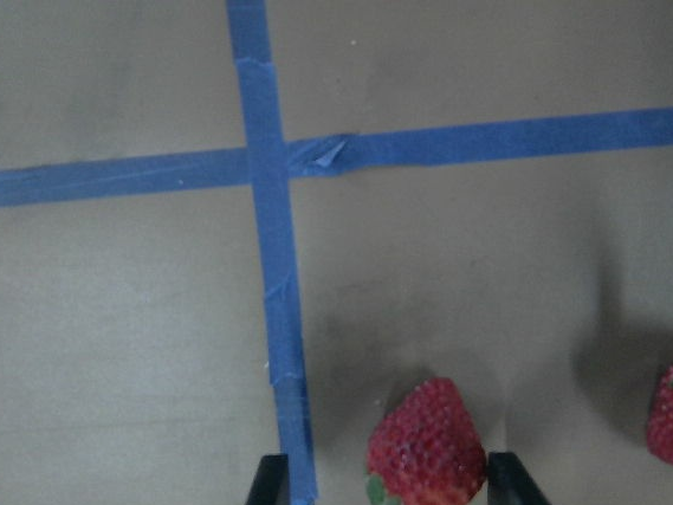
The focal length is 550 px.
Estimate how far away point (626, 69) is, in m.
0.145
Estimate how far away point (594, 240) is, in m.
0.155
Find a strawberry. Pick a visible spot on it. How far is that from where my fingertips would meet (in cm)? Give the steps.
Where the fingertips would meet: at (387, 483), depth ~ 16.0 cm
Strawberry: at (427, 455), depth ~ 14.1 cm
Forward = object depth - fingertip depth = 14.1 - 16.0 = -1.9 cm
Right of the fingertips ~ 0.9 cm
Down from the fingertips ~ -1.4 cm
Total distance = sqrt(forward**2 + right**2 + down**2) = sqrt((-1.9)**2 + 0.9**2 + (-1.4)**2) = 2.5 cm
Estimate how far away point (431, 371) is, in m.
0.162
